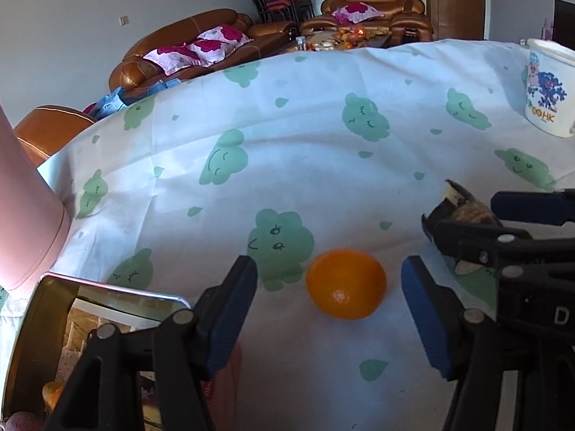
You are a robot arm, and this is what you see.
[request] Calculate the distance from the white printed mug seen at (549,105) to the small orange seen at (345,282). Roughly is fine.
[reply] Around 29cm
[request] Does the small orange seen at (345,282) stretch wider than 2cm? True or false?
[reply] True
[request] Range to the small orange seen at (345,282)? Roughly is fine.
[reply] Around 12cm
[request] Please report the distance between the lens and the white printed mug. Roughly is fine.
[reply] Around 23cm
